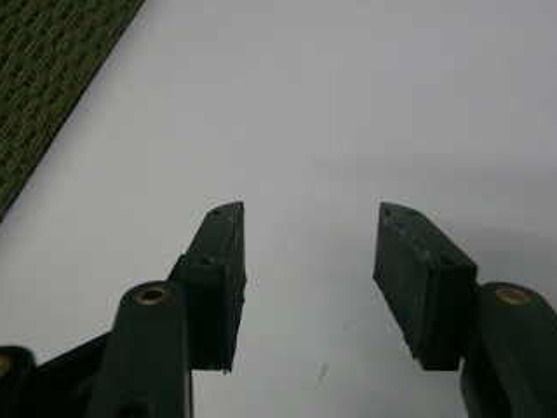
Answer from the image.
(1) which is nearer, pixel (x=58, y=319) or pixel (x=429, y=128)
Use a full sentence.
Solution: For pixel (x=58, y=319) versus pixel (x=429, y=128), closer to the camera is pixel (x=429, y=128).
(2) Compute the depth of pixel (x=512, y=68) in camera coordinates. I need it in centimeters. Use a full sentence.
Solution: The distance between the lens and pixel (x=512, y=68) is 15.2 cm.
(3) Find the depth of pixel (x=141, y=349). I need it in centimeters. Use a full sentence.
Solution: The distance between the camera and pixel (x=141, y=349) comes out to 5.7 cm.
(4) Length of the straight line joining pixel (x=436, y=115) and pixel (x=58, y=319), in centimeters? Use a full sentence.
Solution: Between pixel (x=436, y=115) and pixel (x=58, y=319), the distance is 24.9 cm.
(5) From the camera's viewpoint, is pixel (x=456, y=128) closer in than pixel (x=288, y=128)?
Solution: yes
(6) I'm checking: pixel (x=436, y=115) further than 12 cm from the camera?
Solution: yes
